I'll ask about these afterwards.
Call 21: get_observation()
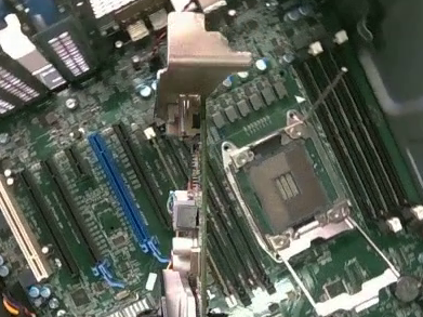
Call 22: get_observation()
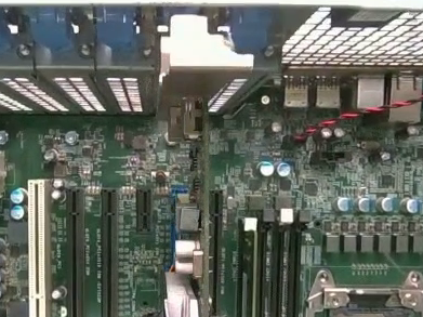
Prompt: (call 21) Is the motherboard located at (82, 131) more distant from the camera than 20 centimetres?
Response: yes

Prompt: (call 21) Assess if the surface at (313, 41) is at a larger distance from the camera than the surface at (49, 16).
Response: yes

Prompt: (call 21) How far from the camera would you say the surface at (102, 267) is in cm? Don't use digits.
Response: thirty-one centimetres

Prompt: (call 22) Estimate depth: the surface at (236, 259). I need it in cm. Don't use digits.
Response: twenty-five centimetres

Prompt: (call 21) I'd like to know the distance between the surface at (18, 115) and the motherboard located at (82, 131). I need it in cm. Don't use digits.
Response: five centimetres

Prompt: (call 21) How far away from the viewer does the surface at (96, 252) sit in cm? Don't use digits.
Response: thirty-one centimetres

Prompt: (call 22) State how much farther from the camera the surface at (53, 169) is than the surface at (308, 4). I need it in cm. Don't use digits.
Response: thirteen centimetres

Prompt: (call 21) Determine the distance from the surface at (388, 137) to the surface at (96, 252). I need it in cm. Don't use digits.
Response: twenty-four centimetres

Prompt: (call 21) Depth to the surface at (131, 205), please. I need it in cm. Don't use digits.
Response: thirty-one centimetres

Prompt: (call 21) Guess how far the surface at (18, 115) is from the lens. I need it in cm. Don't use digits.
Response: thirty-two centimetres

